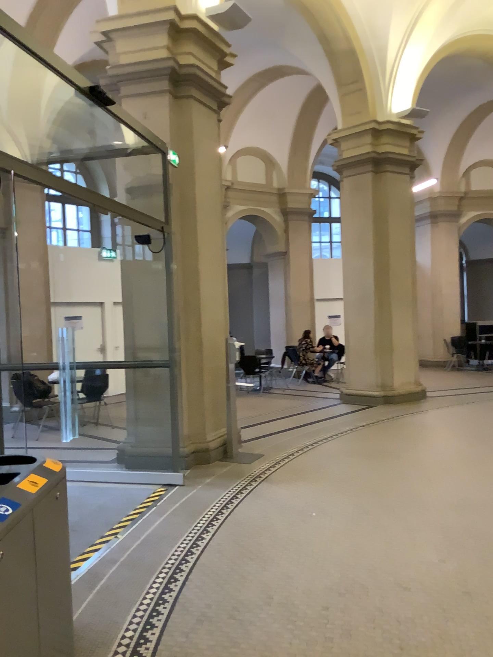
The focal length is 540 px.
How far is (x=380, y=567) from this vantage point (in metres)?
3.32

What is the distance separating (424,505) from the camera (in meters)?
4.34

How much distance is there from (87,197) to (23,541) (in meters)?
2.72

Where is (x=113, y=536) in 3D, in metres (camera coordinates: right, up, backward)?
(-0.97, -1.51, -3.91)

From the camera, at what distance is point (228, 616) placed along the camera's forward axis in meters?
2.84

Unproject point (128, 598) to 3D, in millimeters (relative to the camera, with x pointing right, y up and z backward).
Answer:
(-667, -1521, -3053)

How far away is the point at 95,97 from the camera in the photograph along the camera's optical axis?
13.0 ft

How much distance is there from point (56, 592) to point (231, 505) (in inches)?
104

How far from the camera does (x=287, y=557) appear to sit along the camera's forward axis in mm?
3492

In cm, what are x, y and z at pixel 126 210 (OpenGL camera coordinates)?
(-101, 96, -450)

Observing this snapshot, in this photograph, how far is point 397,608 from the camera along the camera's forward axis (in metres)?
2.87

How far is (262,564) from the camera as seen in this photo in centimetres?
339

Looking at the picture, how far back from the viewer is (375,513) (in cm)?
420

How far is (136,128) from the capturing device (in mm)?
4652
